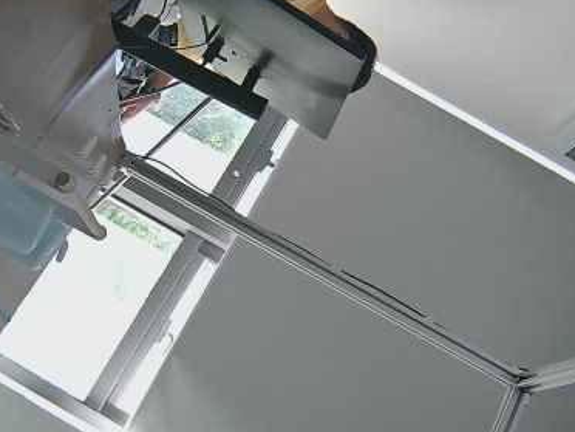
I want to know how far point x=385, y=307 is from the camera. 1413 millimeters
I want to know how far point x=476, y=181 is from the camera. 2969 millimeters
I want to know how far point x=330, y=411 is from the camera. 2584 millimeters
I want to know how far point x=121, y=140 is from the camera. 1383 millimeters
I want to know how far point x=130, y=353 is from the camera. 2656 millimeters
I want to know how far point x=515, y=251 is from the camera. 2909 millimeters
